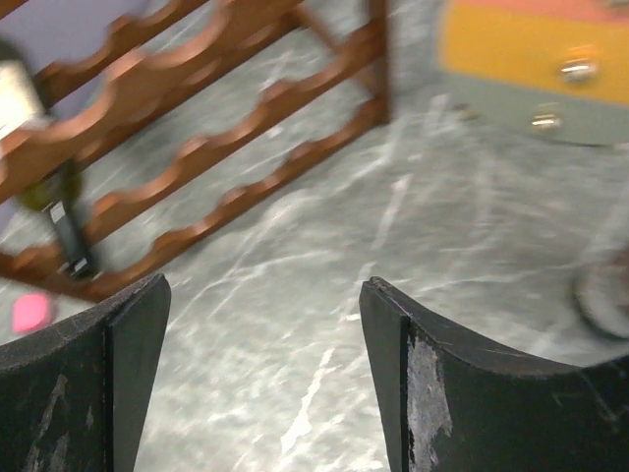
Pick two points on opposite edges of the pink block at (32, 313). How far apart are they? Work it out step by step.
Actual span ≈ 5.1 cm
Edges: (13, 313), (52, 313)
Apparent span = 52 - 13 = 39 px
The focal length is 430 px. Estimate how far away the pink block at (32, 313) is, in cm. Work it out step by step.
Depth = focal length * actual span / apparent span = 430 * 5.1 / 39 = 56.2 cm
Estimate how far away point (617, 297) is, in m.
0.32
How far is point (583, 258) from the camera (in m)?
0.42
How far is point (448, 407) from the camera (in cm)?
7.3
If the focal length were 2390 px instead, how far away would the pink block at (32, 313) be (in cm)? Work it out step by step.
Depth = focal length * actual span / apparent span = 2390 * 5.1 / 39 = 312.5 cm
